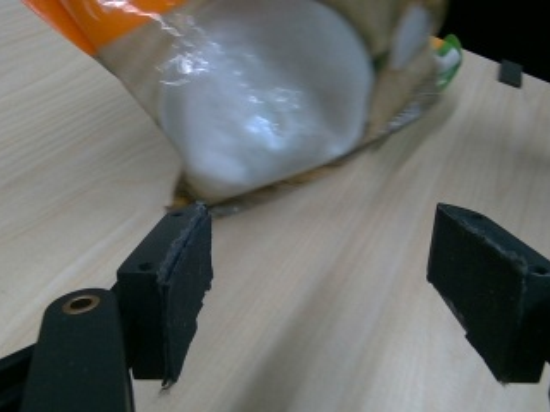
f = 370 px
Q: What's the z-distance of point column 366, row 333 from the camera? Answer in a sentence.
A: The depth is 160 mm.
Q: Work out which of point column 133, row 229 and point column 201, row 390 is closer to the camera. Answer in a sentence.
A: Point column 201, row 390 is closer to the camera.
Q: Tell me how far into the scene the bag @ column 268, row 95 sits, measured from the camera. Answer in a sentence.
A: It's 164 mm away.
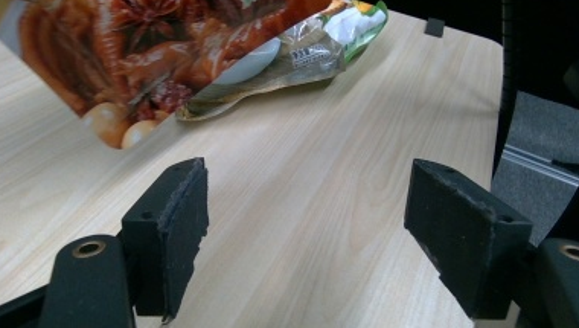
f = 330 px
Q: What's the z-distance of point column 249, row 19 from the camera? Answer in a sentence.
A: The depth is 199 mm.
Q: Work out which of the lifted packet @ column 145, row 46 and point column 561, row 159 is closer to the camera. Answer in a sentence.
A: The lifted packet @ column 145, row 46 is closer to the camera.
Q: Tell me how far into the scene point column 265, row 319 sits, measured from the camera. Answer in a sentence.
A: It's 162 mm away.
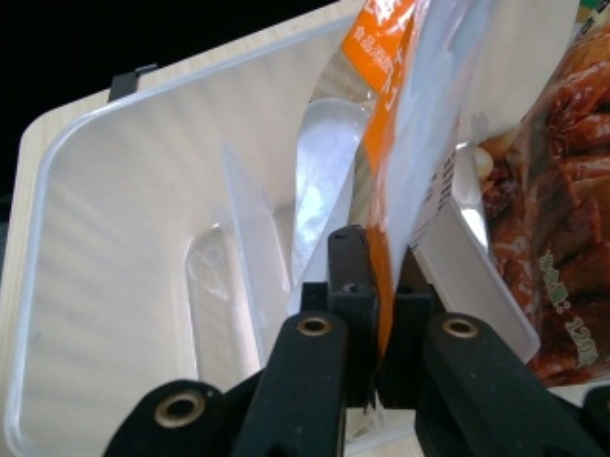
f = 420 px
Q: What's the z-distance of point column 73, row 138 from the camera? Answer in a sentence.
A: The depth is 166 mm.
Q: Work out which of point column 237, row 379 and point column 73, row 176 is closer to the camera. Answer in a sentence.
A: Point column 73, row 176 is closer to the camera.
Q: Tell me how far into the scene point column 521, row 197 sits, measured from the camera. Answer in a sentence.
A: It's 178 mm away.
